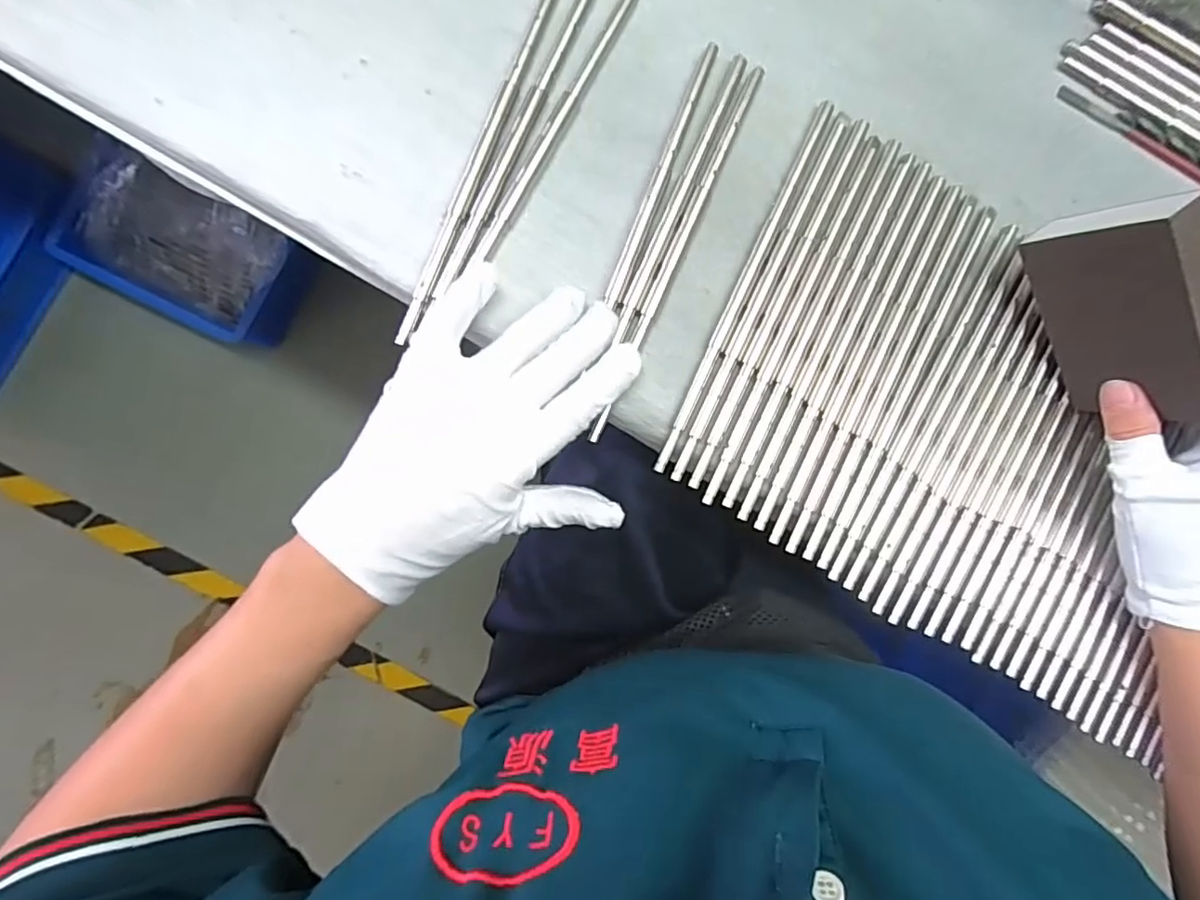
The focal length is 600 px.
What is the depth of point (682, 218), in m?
0.305
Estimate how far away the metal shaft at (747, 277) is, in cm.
31.0
